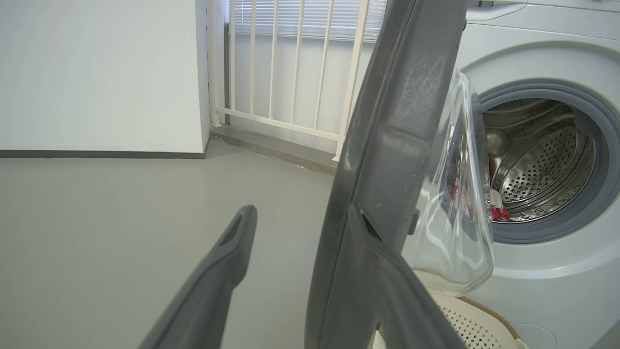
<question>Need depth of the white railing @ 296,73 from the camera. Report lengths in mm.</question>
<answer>The camera is 1329 millimetres from the white railing @ 296,73.</answer>
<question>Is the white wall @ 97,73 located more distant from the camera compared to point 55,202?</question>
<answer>Yes.</answer>
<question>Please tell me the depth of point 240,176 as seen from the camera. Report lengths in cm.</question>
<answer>Estimated at 127.7 centimetres.</answer>
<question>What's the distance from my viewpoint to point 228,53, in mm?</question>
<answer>Around 1422 millimetres.</answer>
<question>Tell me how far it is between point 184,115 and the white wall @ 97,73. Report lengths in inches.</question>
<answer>17.3 inches</answer>
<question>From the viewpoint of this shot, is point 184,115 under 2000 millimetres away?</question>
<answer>Yes.</answer>
